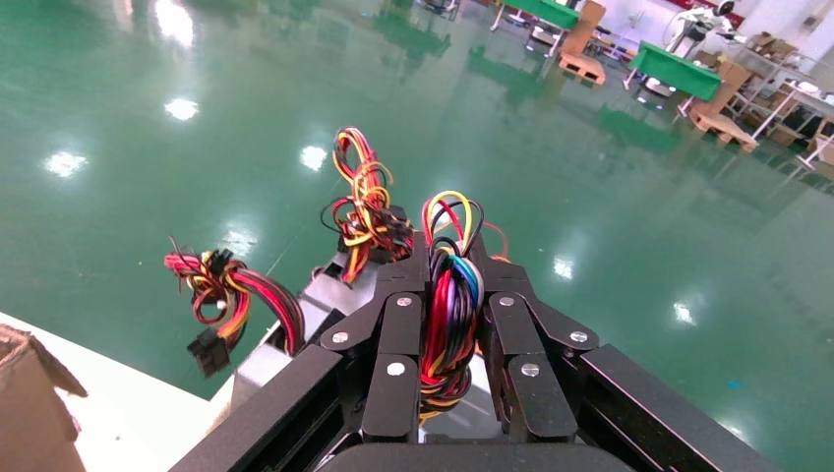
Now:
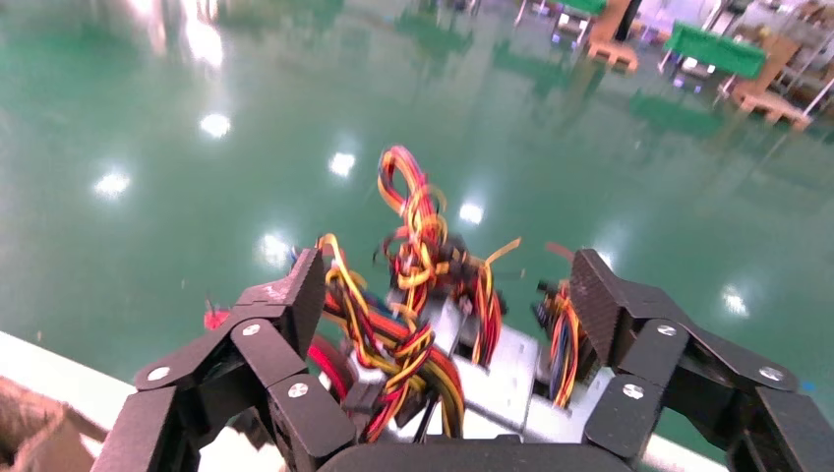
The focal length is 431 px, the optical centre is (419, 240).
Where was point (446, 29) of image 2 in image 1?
[424, 30]
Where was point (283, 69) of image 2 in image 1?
[257, 56]
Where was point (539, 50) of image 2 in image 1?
[513, 58]
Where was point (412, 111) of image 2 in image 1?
[385, 108]
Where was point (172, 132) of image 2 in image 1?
[136, 110]
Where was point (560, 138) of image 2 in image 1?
[527, 144]
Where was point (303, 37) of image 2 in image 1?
[279, 26]
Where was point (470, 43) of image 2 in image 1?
[447, 46]
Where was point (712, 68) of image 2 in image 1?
[673, 88]
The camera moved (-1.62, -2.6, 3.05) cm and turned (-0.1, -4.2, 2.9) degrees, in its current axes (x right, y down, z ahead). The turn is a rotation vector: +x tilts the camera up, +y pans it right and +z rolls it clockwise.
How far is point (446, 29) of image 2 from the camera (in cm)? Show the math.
Match in image 1: (424, 30)
Lens distortion: small
Without the rotation = (424, 30) rotated by (0.1, 4.2, -2.9) degrees = (445, 28)
Disparity in x = 445 - 446 = -1 px, too small to triangulate
Depth: about 420.5 cm
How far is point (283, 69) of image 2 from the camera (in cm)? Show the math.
Match in image 1: (257, 56)
Lens distortion: small
Without the rotation = (257, 56) rotated by (0.1, 4.2, -2.9) degrees = (283, 67)
Disparity in y = 67 - 69 = -2 px, too small to triangulate
Depth: about 274.5 cm
